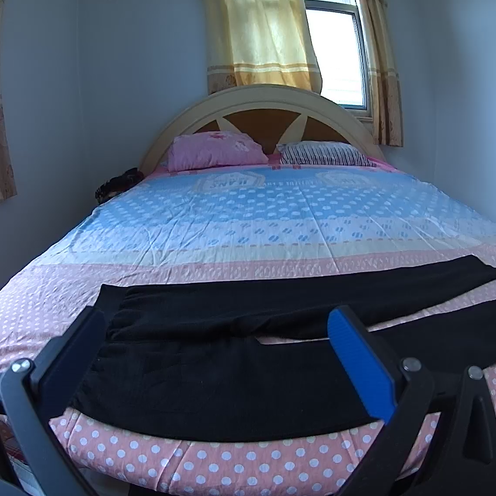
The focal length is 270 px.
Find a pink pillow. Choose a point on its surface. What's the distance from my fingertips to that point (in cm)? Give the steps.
Where the fingertips would meet: pixel (214, 301), depth ~ 13.1 cm
Pink pillow: pixel (206, 149), depth ~ 155.3 cm
Forward = object depth - fingertip depth = 155.3 - 13.1 = 142.2 cm
Right of the fingertips ~ -4.8 cm
Down from the fingertips ~ -52.5 cm
Total distance = sqrt(forward**2 + right**2 + down**2) = sqrt(142.2**2 + (-4.8)**2 + (-52.5)**2) = 151.7 cm
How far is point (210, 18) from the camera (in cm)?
153.8
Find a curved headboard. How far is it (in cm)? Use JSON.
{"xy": [275, 114], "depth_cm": 179.0}
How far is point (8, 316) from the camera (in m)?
0.41
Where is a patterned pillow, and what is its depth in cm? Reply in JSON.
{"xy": [335, 153], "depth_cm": 155.1}
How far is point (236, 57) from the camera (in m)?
1.68
